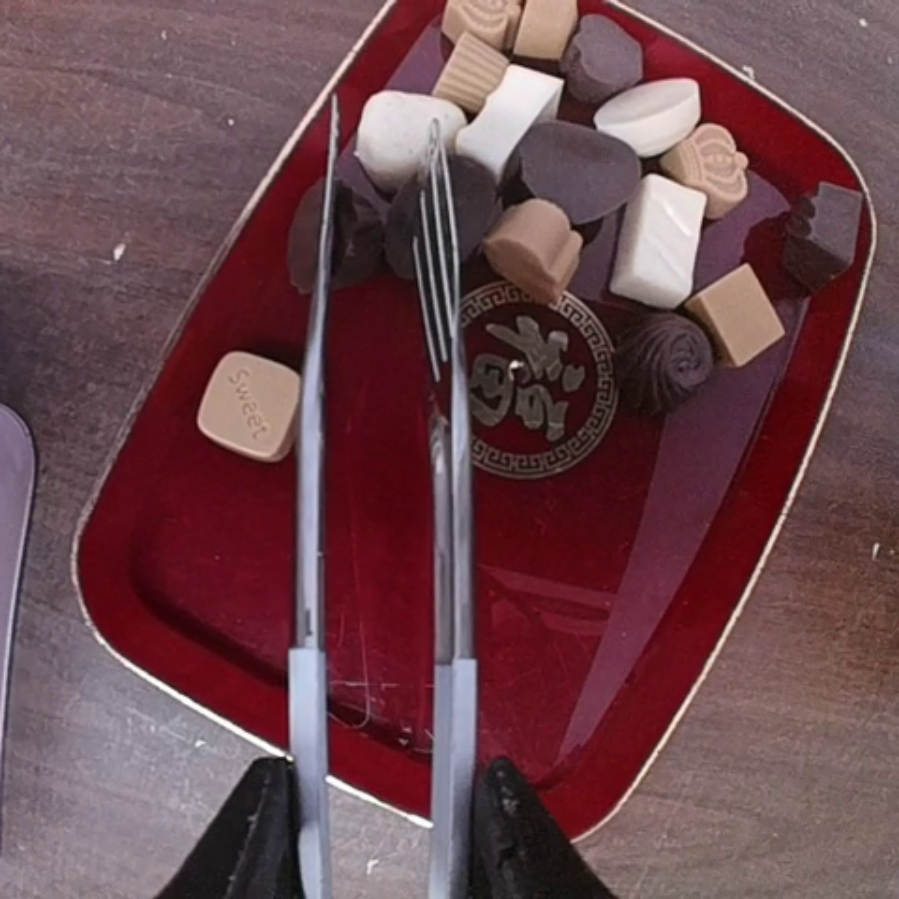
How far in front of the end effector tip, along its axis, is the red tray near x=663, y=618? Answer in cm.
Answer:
7.1 cm.
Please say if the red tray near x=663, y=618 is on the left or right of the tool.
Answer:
Right.
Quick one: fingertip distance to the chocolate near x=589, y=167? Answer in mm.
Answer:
153 mm.
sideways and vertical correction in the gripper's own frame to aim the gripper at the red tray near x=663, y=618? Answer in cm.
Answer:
Right 8.4 cm, then down 2.7 cm.
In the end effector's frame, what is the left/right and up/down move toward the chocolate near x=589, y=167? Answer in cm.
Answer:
Right 5.6 cm, then up 9.4 cm.
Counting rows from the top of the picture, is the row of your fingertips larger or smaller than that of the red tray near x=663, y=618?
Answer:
Larger.
